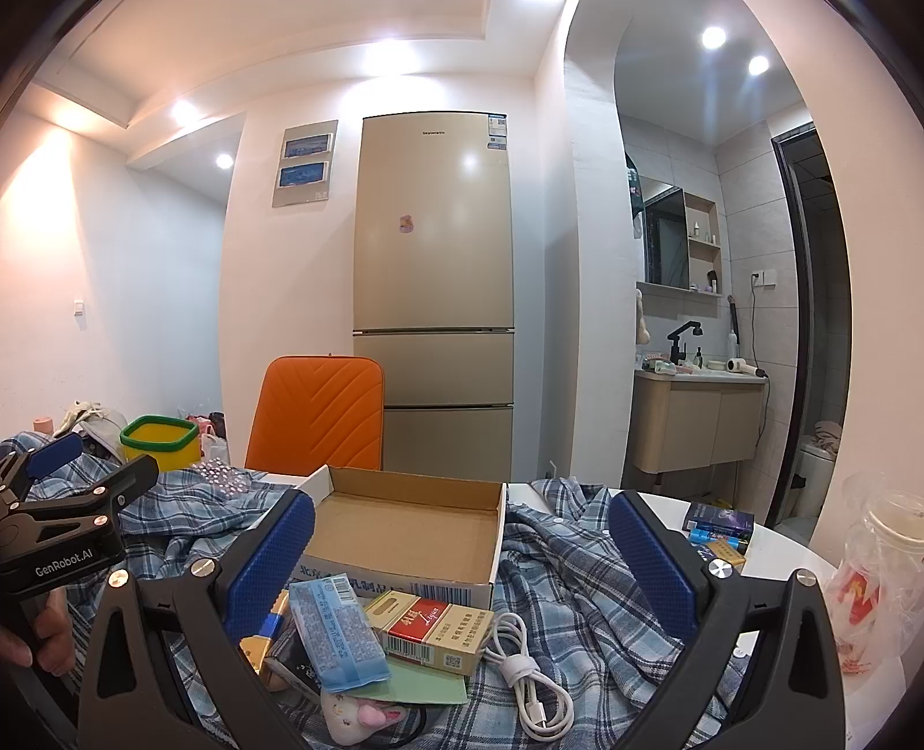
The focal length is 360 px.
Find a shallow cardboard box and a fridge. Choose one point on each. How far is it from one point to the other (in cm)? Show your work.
Shallow cardboard box: pixel (428, 537), depth ≈ 36.5 cm
Fridge: pixel (434, 240), depth ≈ 106.3 cm
Gap in the image plane ≈ 63.9 cm
Depth gap = 106.3 − 36.5 = 69.8 cm
Total distance = √(gap in the image plane² + depth gap²) = √(63.9² + 69.8²) = 94.6 cm
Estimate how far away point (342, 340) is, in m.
1.597
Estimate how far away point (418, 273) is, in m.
1.077
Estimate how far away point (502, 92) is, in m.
1.408
